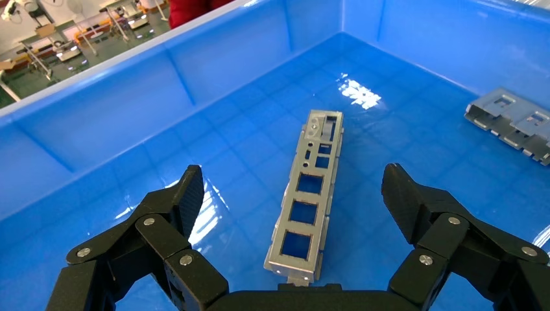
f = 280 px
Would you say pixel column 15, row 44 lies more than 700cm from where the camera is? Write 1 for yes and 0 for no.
0

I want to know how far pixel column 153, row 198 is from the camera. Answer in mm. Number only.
123

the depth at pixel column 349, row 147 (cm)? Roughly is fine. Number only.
23

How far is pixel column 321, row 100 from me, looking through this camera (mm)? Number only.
270

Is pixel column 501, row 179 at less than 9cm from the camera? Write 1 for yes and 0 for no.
0

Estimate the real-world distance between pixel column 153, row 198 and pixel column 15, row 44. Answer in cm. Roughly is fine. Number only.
364

